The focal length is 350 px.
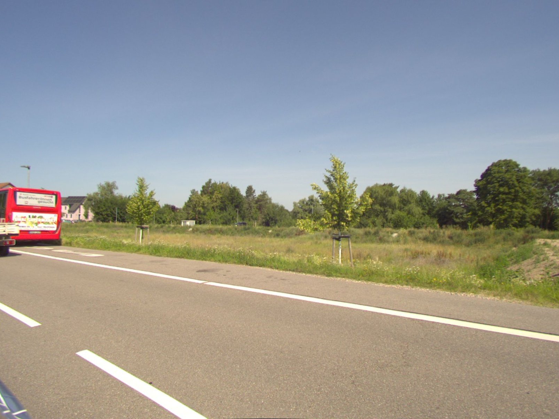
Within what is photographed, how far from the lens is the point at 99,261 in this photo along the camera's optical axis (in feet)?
39.0

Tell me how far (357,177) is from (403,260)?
2245 cm

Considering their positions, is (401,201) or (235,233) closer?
(235,233)

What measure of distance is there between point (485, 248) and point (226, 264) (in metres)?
41.6

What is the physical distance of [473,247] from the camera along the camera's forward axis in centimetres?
4412

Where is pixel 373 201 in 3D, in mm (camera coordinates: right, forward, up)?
(3007, 11258, 250)

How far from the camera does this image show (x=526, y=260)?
25.7m

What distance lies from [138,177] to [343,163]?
12.9 m

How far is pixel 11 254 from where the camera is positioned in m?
12.6

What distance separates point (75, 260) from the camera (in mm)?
12107

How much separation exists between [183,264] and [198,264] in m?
0.47

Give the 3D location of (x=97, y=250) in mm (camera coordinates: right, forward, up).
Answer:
(-9066, 17107, -1995)

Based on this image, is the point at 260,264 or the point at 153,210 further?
the point at 153,210

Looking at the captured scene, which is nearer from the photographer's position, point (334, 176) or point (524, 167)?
point (334, 176)

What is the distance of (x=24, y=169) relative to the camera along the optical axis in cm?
2408

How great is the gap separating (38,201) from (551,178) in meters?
90.1

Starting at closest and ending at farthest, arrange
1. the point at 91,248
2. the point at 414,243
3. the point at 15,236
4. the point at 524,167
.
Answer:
1. the point at 15,236
2. the point at 91,248
3. the point at 414,243
4. the point at 524,167

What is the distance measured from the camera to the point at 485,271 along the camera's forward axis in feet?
69.8

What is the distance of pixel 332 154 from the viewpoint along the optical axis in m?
12.3

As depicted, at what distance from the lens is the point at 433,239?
158 feet

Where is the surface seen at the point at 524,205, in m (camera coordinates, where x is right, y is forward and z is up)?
(41.78, 60.91, 0.65)

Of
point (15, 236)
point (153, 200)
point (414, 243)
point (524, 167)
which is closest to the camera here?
point (15, 236)

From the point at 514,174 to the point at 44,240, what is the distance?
67.7 meters
